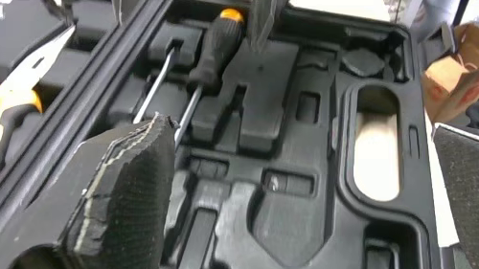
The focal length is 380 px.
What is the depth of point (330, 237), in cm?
17.8
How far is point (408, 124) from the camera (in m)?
0.220
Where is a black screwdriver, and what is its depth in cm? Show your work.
Location: (222, 38)
Edge pixels: (191, 71), (220, 83)
Size in pixels = sqrt((220 - 191)^2 + (83 - 71)^2) = 31 px
Actual size ≈ 1.9 cm
Depth = focal length * actual size / size in pixels = 380 * 1.9 / 31 = 23.3 cm
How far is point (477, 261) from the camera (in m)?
0.080
